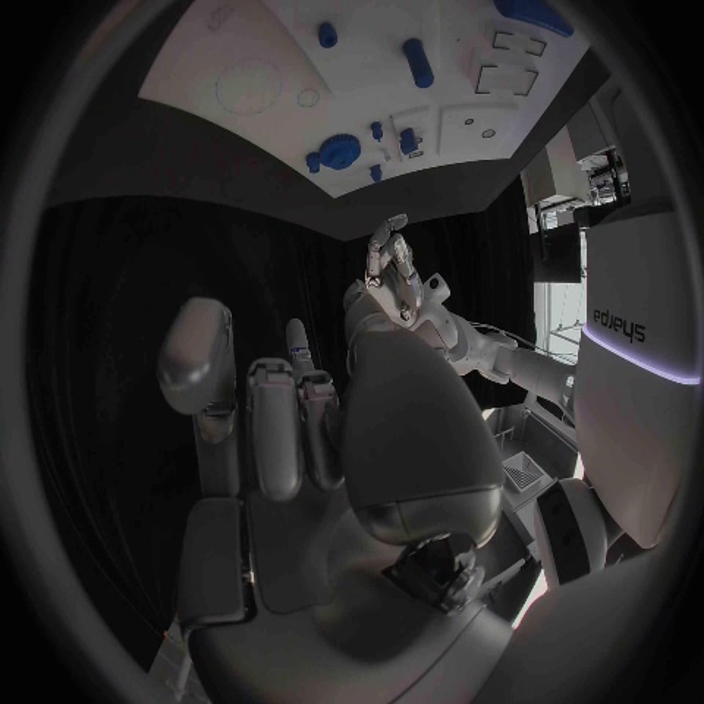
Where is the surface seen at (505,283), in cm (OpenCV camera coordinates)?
(122.0, -41.3, 119.5)

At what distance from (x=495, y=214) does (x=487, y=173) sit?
3.911 feet

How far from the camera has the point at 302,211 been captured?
1.465ft

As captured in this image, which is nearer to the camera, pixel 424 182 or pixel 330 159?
pixel 330 159

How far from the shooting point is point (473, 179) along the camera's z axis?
0.351 metres

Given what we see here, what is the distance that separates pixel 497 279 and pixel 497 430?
1779mm

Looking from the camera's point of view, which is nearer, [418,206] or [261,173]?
[261,173]

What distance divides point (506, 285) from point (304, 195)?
1.571 m

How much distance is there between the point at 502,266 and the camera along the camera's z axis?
1.170 m

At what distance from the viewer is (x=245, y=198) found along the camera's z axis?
30.1 cm

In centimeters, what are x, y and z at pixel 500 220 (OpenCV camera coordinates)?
(115.6, -78.2, 108.8)

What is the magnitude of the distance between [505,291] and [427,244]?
0.713m

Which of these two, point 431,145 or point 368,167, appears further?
point 368,167

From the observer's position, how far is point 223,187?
0.784 ft

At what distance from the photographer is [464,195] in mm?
451

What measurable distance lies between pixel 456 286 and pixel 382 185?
1134 mm

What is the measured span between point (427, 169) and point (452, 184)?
0.122 meters

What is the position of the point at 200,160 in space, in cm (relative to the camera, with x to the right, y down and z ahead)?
(-18.8, -19.5, 16.4)

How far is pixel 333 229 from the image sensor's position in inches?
25.45

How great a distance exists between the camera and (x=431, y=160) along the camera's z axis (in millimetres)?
278

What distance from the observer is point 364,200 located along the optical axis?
45.1cm

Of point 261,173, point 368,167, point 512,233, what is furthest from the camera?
point 512,233

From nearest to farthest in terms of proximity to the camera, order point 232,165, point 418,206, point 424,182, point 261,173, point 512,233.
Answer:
point 232,165 < point 261,173 < point 424,182 < point 418,206 < point 512,233
